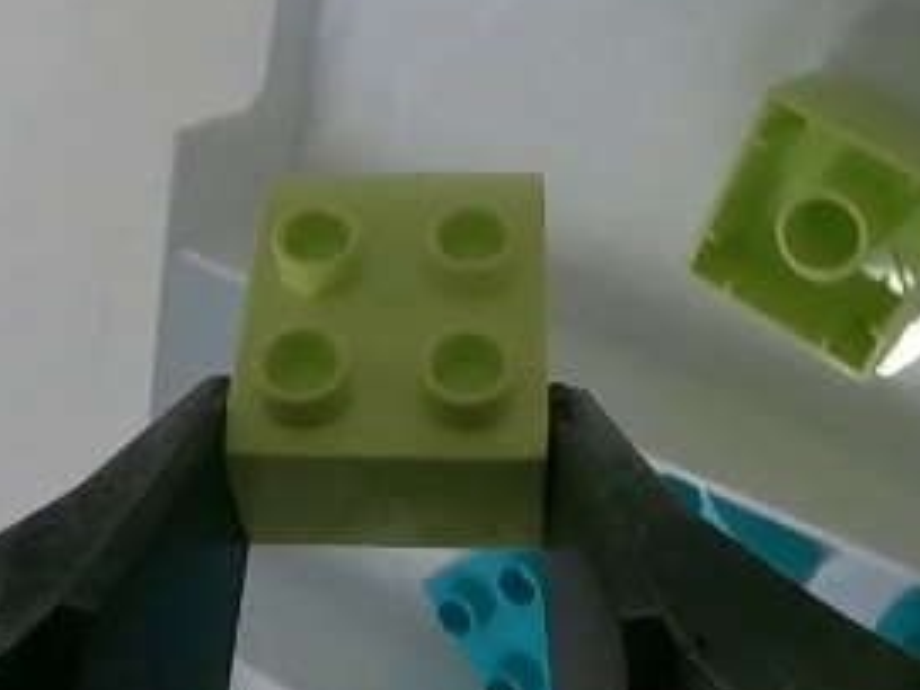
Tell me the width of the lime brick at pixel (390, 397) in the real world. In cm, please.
3 cm.
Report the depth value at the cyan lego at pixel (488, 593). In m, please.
0.24 m.
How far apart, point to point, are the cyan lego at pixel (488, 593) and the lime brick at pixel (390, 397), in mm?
121 mm.
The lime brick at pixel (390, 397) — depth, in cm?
13 cm.
